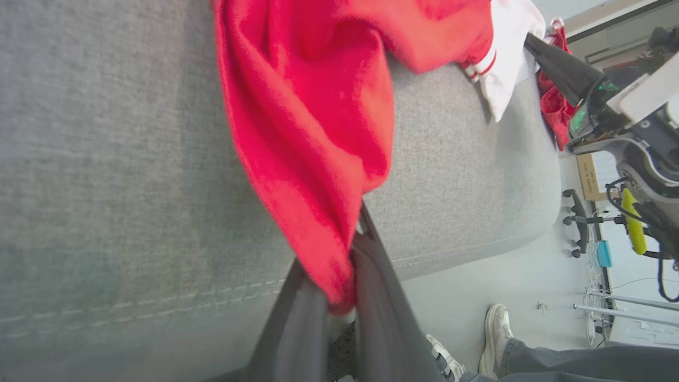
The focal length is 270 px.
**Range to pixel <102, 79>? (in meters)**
0.072m

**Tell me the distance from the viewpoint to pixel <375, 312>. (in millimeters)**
63mm

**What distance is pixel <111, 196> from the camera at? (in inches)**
3.0in

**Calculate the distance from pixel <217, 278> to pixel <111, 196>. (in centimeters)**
4.6cm

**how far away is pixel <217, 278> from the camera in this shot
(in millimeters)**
102mm

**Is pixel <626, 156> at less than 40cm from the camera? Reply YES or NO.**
YES

